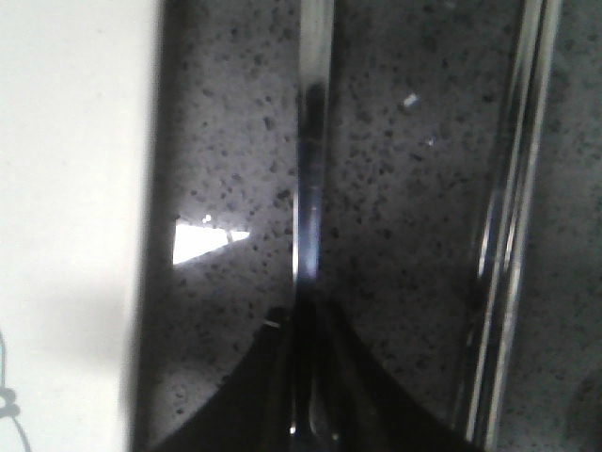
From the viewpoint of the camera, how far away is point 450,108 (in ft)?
0.393

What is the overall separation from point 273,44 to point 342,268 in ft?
0.201

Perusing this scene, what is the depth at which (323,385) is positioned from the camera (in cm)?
9.8

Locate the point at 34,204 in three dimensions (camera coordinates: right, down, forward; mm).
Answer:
(-69, -3, 122)

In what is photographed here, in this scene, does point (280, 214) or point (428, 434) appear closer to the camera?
point (428, 434)

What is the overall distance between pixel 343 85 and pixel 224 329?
0.239 feet

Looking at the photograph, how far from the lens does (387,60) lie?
118mm

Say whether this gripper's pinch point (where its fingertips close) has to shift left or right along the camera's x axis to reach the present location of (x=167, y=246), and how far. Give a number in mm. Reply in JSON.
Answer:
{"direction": "left", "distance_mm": 38}

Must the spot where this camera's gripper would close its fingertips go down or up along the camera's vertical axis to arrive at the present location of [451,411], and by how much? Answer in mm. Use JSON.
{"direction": "down", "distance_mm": 23}

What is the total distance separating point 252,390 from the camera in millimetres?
77

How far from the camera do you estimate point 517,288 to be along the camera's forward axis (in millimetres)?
126

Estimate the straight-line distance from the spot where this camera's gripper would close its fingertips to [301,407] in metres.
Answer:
0.021

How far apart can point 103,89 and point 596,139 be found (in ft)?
0.415

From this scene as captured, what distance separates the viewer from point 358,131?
4.75 inches

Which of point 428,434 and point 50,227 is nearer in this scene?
point 428,434

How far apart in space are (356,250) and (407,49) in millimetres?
53

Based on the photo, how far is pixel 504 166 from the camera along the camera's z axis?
122 millimetres

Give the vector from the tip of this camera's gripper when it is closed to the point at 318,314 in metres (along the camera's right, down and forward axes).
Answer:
(0.002, -0.009, -0.009)

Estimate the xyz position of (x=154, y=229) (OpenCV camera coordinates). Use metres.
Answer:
(-0.038, 0.004, 0.124)

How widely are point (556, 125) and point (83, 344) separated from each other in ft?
0.453

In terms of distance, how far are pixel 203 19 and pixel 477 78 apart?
0.071 metres

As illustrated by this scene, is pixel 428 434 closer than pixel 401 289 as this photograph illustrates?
Yes

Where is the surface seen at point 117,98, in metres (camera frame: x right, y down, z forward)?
(-0.046, -0.029, 0.117)

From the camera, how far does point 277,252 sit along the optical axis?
12.6cm

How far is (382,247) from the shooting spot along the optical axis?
12.5 cm
